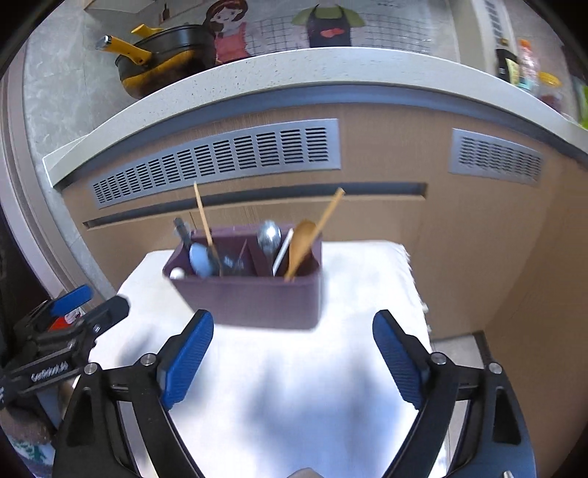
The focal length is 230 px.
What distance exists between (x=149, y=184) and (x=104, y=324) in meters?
0.35

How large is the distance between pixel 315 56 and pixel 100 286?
2.877 ft

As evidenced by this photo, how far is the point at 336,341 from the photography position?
0.26 metres

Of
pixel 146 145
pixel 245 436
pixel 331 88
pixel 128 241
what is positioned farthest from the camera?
pixel 128 241

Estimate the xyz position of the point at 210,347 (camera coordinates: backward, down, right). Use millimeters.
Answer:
(-268, 130, -109)

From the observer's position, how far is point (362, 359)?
226 mm

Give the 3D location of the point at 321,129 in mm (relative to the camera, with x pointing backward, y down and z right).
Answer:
(-294, -174, 42)

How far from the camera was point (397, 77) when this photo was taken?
209 mm

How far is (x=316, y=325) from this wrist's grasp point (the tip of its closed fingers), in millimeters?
160

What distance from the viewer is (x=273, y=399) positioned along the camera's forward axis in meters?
0.21

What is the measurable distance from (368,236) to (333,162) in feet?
0.50

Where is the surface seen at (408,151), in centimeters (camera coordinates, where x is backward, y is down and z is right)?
(-29.2, -15.1, 17.8)

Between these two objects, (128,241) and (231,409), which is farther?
(128,241)

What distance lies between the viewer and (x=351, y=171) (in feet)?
1.08

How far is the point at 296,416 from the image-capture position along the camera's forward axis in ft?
0.62

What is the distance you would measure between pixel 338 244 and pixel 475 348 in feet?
2.57

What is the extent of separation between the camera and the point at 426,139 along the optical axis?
0.899ft

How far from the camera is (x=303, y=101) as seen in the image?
0.27m

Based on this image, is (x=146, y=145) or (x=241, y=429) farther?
(x=146, y=145)

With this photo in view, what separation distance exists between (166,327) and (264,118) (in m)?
0.35

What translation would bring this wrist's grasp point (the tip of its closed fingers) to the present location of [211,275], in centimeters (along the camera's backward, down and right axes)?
(-9.8, -1.0, -8.7)

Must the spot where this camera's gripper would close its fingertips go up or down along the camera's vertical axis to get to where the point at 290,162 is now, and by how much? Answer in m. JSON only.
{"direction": "up", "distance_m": 0.171}

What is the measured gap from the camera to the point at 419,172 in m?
0.31

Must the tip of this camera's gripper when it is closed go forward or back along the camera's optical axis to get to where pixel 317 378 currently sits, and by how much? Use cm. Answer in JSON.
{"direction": "forward", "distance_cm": 9.3}

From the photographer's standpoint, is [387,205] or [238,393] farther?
[387,205]

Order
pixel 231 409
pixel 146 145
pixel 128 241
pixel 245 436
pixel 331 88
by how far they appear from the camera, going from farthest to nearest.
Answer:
pixel 128 241
pixel 146 145
pixel 331 88
pixel 231 409
pixel 245 436

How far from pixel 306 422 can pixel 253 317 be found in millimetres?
140
